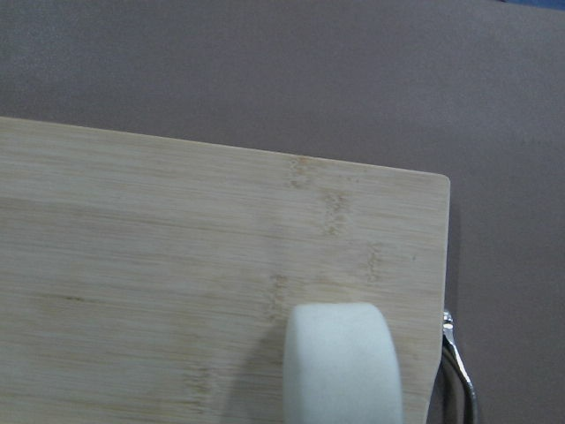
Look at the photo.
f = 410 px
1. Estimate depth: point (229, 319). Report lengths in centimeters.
From the lens, point (229, 319) is about 17.1 centimeters away.
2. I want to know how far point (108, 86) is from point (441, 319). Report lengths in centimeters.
Point (441, 319) lies at a distance from point (108, 86) of about 19.0 centimeters.
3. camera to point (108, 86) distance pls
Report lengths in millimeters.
Point (108, 86) has a depth from the camera of 202 millimeters.
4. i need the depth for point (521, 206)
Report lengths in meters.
Point (521, 206) appears at a camera distance of 0.202 meters.
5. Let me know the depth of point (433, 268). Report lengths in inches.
Point (433, 268) is at a depth of 7.0 inches.
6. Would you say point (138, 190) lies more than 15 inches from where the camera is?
no
